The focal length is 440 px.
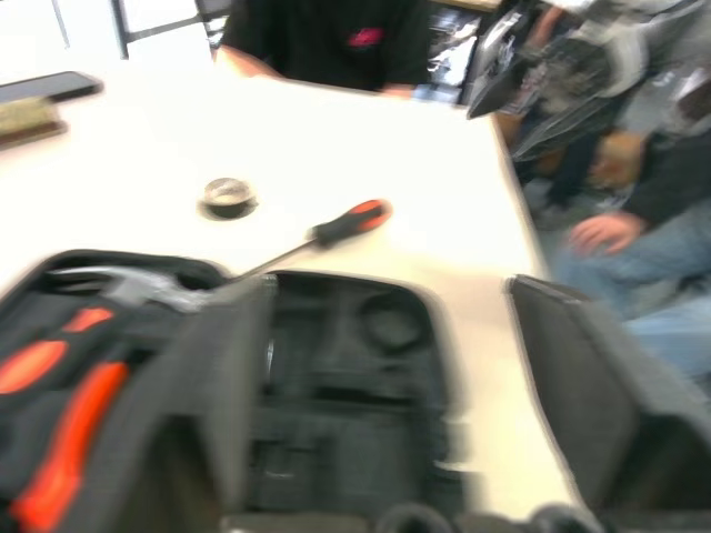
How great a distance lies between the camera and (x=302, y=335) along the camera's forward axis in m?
0.296

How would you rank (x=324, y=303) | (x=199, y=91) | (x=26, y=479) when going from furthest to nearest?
(x=199, y=91)
(x=324, y=303)
(x=26, y=479)

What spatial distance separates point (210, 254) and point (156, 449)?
13.24 inches

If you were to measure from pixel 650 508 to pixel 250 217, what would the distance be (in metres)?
0.406

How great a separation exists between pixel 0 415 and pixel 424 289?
29.5cm

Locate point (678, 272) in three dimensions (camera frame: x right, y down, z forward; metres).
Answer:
(0.669, 0.010, 0.904)

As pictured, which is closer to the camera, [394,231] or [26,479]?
[26,479]

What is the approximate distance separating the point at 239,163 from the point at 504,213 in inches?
12.33

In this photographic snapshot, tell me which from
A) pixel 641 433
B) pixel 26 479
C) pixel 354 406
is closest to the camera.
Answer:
pixel 641 433

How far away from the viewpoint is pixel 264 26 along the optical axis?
0.853 metres

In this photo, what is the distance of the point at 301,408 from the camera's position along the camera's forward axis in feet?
0.829

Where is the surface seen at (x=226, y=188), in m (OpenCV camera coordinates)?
(-0.132, -0.081, 0.444)

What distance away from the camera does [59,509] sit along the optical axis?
0.625 ft

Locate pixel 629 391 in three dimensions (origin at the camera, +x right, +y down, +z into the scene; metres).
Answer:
(0.041, 0.019, 0.065)

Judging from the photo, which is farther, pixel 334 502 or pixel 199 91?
pixel 199 91

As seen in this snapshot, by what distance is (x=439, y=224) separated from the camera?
18.41 inches

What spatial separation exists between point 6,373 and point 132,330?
66mm

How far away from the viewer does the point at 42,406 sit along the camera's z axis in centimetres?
22.6

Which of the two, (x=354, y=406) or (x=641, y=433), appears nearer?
(x=641, y=433)

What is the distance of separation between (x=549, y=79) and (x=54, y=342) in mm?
377

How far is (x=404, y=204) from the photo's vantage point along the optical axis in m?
0.488

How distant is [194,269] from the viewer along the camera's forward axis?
1.064ft

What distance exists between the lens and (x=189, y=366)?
7.0 centimetres
